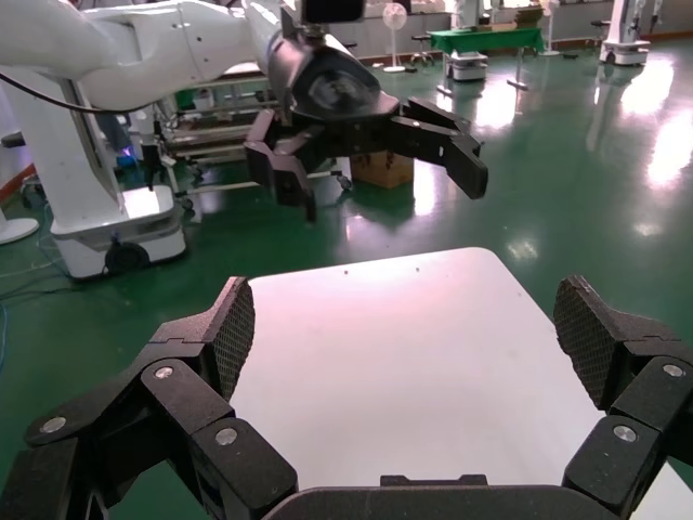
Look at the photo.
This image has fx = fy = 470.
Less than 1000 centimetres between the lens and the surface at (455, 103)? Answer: Yes
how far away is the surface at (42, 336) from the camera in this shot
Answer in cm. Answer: Around 216.9 centimetres
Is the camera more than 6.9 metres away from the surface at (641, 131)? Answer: No
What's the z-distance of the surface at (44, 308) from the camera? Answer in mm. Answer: Around 2352 millimetres
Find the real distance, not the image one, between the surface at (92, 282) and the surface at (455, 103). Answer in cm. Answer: Around 386.8 centimetres
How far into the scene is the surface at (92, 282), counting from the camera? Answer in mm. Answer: Around 2520 millimetres
